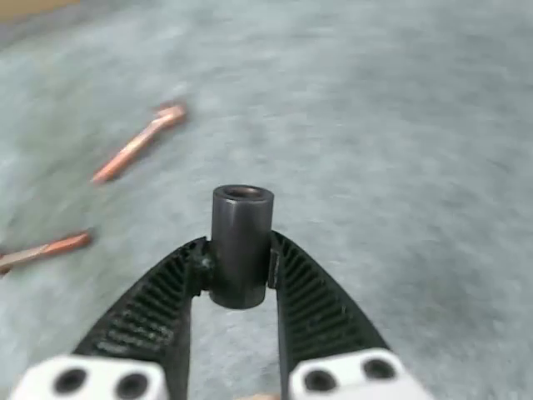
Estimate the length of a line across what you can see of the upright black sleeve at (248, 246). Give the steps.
True size ≈ 1.9 cm
Edge pixels: (210, 245), (269, 248)
Apparent size = √((269 − 210)² + (248 − 245)²) = 59 px
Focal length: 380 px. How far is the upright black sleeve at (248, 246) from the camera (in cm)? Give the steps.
Distance = focal length × true size ÷ apparent size = 380 × 1.9 ÷ 59 = 12.2 cm
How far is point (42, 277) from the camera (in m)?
0.279
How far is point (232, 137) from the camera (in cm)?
25.8
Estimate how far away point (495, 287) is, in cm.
26.1
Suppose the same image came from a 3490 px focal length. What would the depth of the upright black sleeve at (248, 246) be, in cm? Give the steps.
Distance = focal length × true size ÷ apparent size = 3490 × 1.9 ÷ 59 = 112.4 cm
